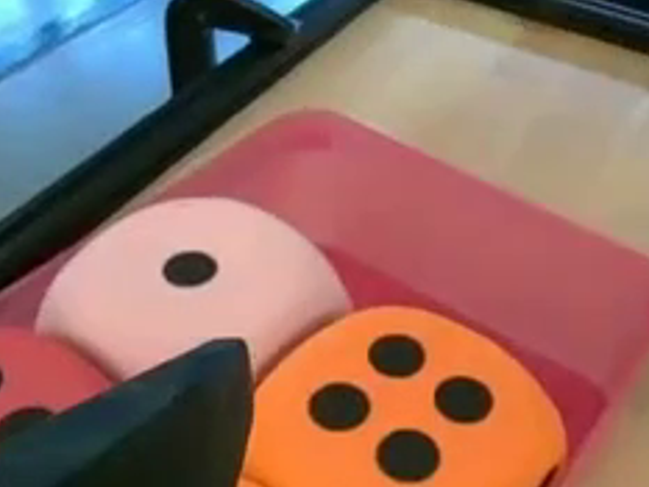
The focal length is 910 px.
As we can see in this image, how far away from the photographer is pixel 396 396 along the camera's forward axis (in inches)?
10.46

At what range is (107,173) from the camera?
45.0cm

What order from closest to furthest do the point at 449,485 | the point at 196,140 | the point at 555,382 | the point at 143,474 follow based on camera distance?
the point at 143,474 → the point at 449,485 → the point at 555,382 → the point at 196,140

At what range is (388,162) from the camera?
39.0 cm

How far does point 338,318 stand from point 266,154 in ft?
0.405

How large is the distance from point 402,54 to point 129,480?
20.78 inches

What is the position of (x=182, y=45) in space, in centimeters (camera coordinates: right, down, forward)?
(-8.2, -11.8, 56.0)

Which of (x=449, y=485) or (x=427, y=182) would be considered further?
(x=427, y=182)

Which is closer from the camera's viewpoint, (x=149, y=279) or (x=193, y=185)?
(x=149, y=279)

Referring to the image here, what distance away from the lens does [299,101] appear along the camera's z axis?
538 mm

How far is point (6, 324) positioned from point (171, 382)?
0.208 meters

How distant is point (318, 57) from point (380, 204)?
20.7 centimetres

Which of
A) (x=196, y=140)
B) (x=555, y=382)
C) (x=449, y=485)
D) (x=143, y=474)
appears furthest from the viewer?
(x=196, y=140)

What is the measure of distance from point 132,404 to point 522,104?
492 millimetres

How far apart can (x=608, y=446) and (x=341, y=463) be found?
0.524 ft

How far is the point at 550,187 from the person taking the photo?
0.489 m

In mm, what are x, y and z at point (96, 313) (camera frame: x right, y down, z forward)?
(-66, 20, 284)

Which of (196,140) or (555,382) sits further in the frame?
(196,140)

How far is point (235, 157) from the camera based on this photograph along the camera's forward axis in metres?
0.403

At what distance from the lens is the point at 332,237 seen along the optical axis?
0.422m

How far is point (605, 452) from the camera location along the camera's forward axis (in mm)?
360

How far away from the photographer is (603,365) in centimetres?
37.0

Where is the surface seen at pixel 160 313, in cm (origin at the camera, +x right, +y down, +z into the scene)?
(-4.8, 2.1, 28.7)
